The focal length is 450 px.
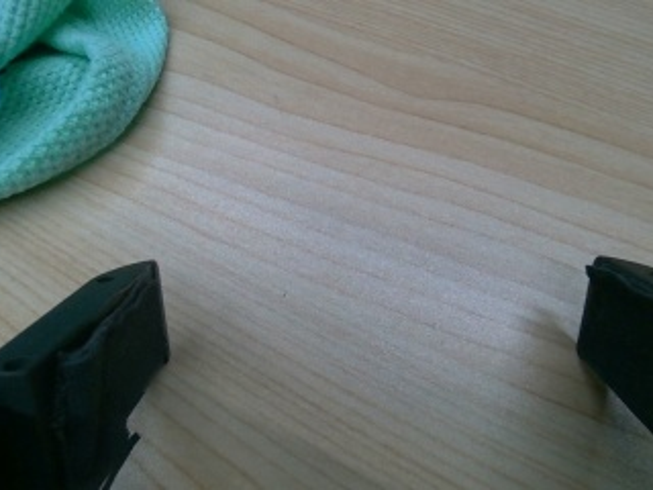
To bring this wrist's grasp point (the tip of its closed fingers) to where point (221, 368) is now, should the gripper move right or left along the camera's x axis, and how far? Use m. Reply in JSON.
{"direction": "left", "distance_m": 0.034}

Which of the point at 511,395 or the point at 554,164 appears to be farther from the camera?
the point at 554,164

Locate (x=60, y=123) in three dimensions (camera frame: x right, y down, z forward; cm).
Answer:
(-6.8, -3.1, 11.4)

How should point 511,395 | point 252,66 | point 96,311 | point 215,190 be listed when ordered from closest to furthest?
point 96,311, point 511,395, point 215,190, point 252,66

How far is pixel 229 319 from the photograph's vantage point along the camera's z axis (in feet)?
0.334

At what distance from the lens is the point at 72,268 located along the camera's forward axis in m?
0.108

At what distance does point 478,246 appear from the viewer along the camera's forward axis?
10.9 centimetres

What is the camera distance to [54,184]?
11.9cm

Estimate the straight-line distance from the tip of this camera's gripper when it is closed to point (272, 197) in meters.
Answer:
0.032

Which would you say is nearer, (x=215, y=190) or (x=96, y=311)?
(x=96, y=311)

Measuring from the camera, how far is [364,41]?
143 mm

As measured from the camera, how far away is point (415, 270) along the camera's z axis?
0.106 m

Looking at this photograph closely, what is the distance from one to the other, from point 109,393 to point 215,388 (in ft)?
0.104

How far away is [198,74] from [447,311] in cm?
10.2

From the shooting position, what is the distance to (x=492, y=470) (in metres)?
0.087

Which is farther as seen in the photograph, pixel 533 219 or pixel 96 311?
pixel 533 219

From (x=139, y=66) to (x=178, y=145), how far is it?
2.9 centimetres

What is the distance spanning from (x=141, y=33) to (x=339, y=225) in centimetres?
9.1

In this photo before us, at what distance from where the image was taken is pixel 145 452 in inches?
3.52

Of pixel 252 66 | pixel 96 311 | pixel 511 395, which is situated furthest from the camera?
pixel 252 66

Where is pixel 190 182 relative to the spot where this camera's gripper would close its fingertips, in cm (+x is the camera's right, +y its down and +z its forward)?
(-4.7, -2.3, 0.7)

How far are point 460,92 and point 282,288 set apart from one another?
0.264ft

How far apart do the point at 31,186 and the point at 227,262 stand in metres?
0.055

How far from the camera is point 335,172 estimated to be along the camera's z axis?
120mm

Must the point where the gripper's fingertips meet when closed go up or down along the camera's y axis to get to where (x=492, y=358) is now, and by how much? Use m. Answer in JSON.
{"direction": "down", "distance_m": 0.018}

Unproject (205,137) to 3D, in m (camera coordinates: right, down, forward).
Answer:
(-0.034, -0.030, 0.126)

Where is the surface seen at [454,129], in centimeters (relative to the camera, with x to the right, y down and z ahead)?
(3.7, -3.3, 12.6)
